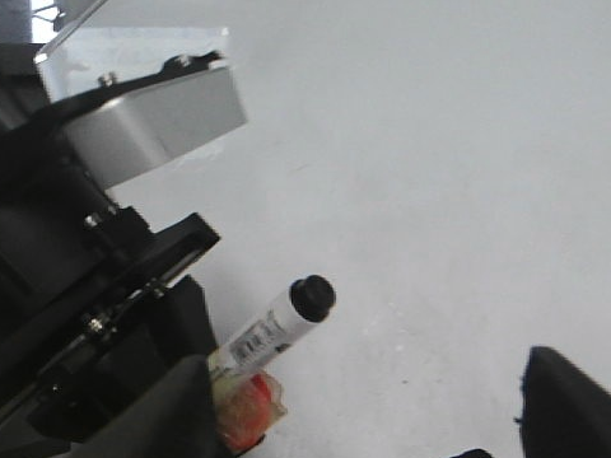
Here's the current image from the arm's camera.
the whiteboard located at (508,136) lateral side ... Right
